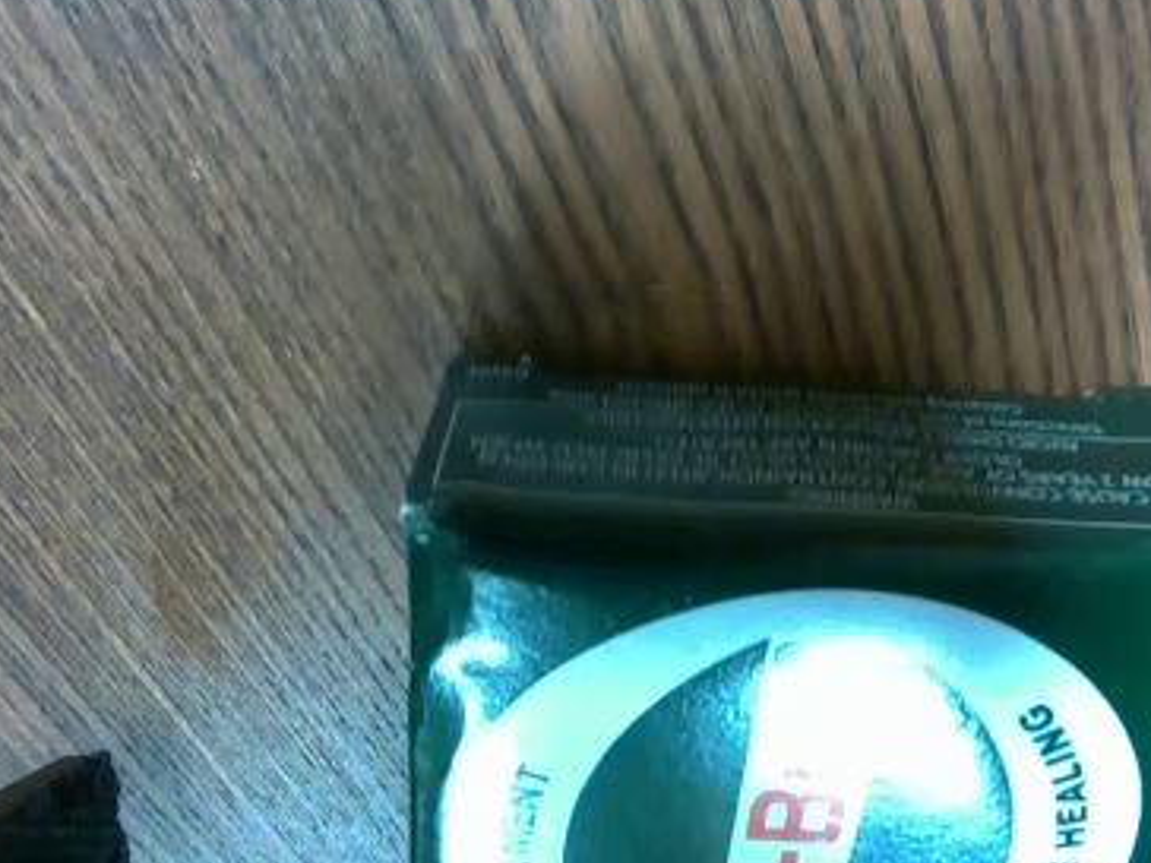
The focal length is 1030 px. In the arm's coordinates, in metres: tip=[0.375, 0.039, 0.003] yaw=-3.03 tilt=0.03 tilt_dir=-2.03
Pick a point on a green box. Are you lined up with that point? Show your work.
Green box: at (833, 624)
Where the gripper would land: (612, 811)
Offset right in the picture ≈ 0.014 m
Offset up in the picture ≈ 0.031 m
Picture right, in the arm's axes = (cos(yaw), sin(yaw)) = (cos(-3.03), sin(-3.03)) = (-0.994, -0.111)
Picture up, in the arm's axes = (-sin(yaw), cos(yaw)) = (0.111, -0.994)
Move = offset right × picture right + offset up × picture up = 0.014 × (-0.994, -0.111) + 0.031 × (0.111, -0.994) = (-0.010, -0.032) m
Goal = tip + move = (0.375, 0.039) + (-0.010, -0.032) = (0.365, 0.007) m
Distance to move = √((-0.010)² + (-0.032)²) = 0.034 m
Lined up (within 0.02 m)? 0.034 ≥ 0.02, so no
